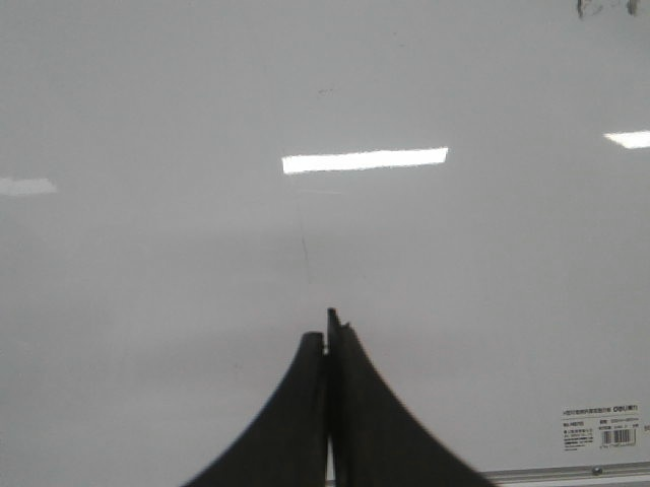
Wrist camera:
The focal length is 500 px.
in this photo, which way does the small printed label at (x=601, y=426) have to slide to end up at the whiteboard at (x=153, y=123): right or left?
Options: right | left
left
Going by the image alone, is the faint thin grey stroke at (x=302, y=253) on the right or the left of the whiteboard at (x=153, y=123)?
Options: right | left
right
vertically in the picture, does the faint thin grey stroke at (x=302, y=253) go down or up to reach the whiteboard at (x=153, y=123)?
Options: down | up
up
